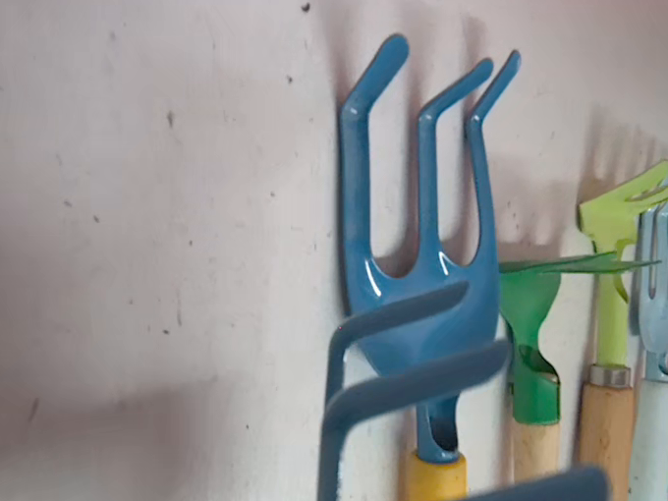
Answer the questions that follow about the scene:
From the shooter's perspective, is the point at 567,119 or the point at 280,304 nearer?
the point at 280,304

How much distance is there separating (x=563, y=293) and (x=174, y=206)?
21.5 centimetres

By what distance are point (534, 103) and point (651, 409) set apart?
220 millimetres

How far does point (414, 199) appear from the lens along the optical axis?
197 mm

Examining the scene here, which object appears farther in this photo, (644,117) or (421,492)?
(644,117)

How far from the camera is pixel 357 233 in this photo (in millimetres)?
170

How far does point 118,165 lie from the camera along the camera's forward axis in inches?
4.81

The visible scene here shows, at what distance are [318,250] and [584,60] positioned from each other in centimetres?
18.3

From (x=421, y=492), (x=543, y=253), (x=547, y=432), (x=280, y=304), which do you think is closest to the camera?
(x=280, y=304)

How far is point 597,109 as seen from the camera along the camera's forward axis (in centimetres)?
30.9

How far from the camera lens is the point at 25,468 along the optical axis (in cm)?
11.4

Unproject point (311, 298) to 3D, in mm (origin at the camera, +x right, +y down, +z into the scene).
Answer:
(-6, 12, 166)

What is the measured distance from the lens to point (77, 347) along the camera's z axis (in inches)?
4.67

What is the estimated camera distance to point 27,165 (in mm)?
109

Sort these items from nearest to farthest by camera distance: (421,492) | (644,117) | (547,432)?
1. (421,492)
2. (547,432)
3. (644,117)

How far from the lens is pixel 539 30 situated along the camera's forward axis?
0.836ft

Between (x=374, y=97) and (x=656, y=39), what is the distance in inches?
10.68

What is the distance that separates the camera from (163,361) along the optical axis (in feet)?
0.437

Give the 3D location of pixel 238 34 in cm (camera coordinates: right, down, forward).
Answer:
(-2.1, -4.2, 14.2)

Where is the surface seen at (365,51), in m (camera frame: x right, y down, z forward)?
(0.008, -0.048, 0.175)

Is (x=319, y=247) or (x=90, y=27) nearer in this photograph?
(x=90, y=27)

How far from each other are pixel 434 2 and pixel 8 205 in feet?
0.451

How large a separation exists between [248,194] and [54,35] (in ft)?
0.164
